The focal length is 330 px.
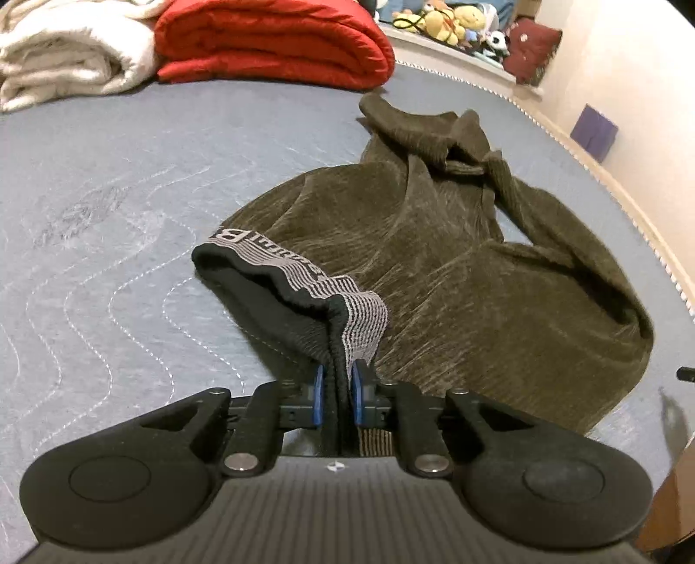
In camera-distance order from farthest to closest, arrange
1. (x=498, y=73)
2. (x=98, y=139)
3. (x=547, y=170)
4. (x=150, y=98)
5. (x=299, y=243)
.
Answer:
(x=498, y=73), (x=547, y=170), (x=150, y=98), (x=98, y=139), (x=299, y=243)

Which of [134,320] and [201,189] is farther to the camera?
[201,189]

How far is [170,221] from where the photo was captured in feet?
1.071

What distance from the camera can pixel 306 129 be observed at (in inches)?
19.89

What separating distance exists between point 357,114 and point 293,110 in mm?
131

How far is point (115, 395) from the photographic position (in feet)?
0.688

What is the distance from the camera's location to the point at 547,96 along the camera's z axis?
4.010 ft

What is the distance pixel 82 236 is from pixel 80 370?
0.566ft

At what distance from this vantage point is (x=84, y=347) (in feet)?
0.731

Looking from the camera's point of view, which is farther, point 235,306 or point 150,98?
point 150,98

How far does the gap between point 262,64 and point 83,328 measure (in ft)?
2.255

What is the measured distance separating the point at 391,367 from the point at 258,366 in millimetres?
107

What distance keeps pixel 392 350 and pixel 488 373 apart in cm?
9.2

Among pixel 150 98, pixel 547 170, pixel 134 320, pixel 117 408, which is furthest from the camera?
pixel 547 170

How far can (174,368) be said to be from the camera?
0.236m

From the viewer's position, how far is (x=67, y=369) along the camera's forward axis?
0.206m

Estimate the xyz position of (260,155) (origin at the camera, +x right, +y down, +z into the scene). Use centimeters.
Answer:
(-11.5, -19.5, 43.2)

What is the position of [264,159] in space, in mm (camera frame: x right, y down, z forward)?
(-107, -188, 429)

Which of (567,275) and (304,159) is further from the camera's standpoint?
(304,159)

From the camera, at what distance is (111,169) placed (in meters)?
0.362

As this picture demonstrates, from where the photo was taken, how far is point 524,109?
1033 millimetres

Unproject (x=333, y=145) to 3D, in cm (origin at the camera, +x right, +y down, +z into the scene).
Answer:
(-1.0, -23.3, 48.5)

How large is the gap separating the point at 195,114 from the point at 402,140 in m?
0.374
